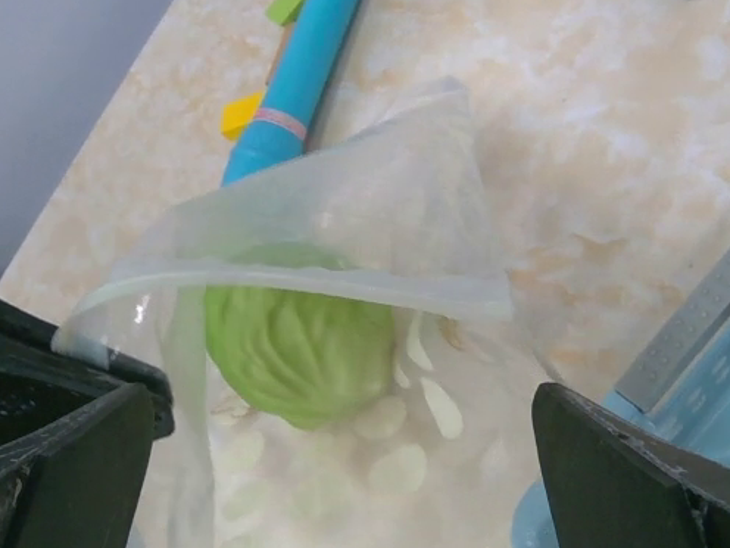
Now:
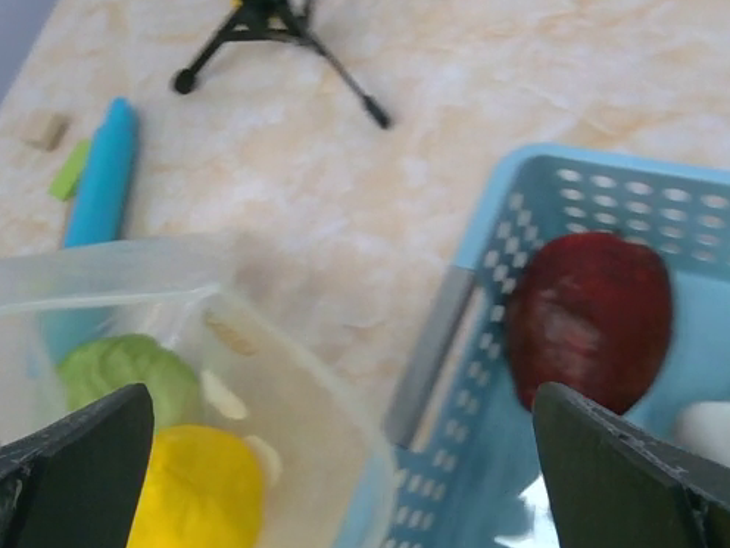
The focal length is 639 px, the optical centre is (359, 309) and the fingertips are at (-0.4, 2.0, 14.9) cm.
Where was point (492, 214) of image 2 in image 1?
out of view
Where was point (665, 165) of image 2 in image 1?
out of view
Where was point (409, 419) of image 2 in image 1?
[664, 380]
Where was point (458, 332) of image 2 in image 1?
out of view
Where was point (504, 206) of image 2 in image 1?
out of view
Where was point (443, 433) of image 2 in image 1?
[686, 400]
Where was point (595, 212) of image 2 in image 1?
out of view
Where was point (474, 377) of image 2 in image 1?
out of view
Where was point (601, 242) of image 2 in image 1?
out of view
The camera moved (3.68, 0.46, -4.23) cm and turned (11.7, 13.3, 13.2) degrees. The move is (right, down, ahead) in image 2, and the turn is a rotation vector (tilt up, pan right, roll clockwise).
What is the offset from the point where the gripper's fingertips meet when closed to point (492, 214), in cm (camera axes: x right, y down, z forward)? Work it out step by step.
Match in image 1: out of view, so can't triangulate
Estimated depth ≈ 27.4 cm
Right of the camera = (x − centre x) × depth ÷ focal length = (492 − 359) × 27.4 ÷ 639 = 5.7 cm
Down from the camera = (y − centre y) × depth ÷ focal length = (214 − 309) × 27.4 ÷ 639 = -4.1 cm
Offset = (right, down, depth) − fingertips = (5.7, -4.1, 27.4) − (-0.4, 2.0, 14.9) = (6.1, -6.1, 12.5) cm
Between the fingers? no
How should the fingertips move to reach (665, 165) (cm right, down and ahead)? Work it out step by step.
Match in image 1: out of view, so can't triangulate
Estimated depth ≈ 25.3 cm
Right of the camera = (x − centre x) × depth ÷ focal length = (665 − 359) × 25.3 ÷ 639 = 12.1 cm
Down from the camera = (y − centre y) × depth ÷ focal length = (165 − 309) × 25.3 ÷ 639 = -5.7 cm
Offset = (right, down, depth) − fingertips = (12.1, -5.7, 25.3) − (-0.4, 2.0, 14.9) = (12.5, -7.7, 10.4) cm
Between the fingers? no
